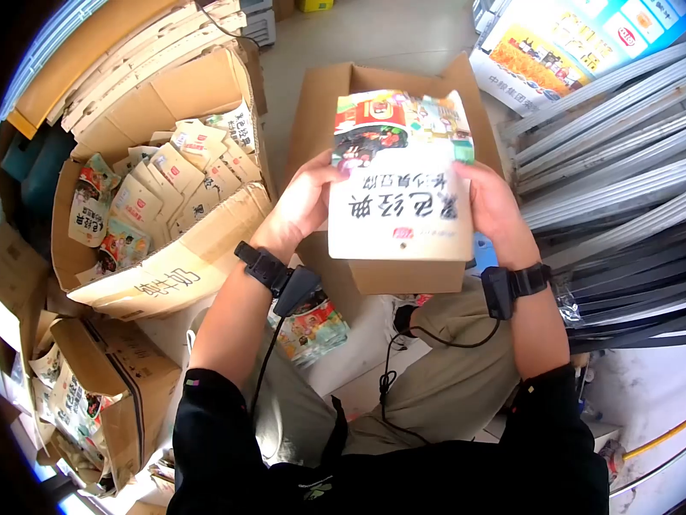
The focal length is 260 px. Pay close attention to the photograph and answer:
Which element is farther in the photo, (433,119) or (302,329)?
(302,329)

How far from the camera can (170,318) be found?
71.0cm

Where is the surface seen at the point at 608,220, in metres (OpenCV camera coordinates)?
(0.867, -0.123, 0.524)

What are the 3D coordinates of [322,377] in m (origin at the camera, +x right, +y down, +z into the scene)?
(-0.071, 0.365, 0.747)

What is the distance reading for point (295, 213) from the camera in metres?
0.31

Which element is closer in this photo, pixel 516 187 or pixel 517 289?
pixel 517 289

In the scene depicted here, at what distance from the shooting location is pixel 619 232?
1.431 ft

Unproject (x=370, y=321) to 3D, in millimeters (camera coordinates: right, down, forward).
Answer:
(82, 199, 798)

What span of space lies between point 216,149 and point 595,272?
1.10 meters

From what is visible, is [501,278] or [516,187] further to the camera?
[516,187]

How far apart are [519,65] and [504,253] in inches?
44.74

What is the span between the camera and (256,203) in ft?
1.43

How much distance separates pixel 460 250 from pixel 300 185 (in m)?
0.21

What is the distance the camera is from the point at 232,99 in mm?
621

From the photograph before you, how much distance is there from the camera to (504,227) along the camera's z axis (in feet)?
0.93

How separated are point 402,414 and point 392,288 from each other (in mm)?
252

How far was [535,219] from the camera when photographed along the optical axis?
77.1 centimetres

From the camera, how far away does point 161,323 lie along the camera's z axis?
71.9 centimetres

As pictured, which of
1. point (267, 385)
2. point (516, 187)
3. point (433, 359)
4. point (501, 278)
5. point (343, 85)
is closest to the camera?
point (501, 278)

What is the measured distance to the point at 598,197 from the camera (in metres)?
0.55

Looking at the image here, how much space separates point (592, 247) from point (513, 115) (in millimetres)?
962

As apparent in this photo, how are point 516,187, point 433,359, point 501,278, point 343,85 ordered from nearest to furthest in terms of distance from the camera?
point 501,278 < point 433,359 < point 343,85 < point 516,187

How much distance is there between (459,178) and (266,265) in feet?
0.85
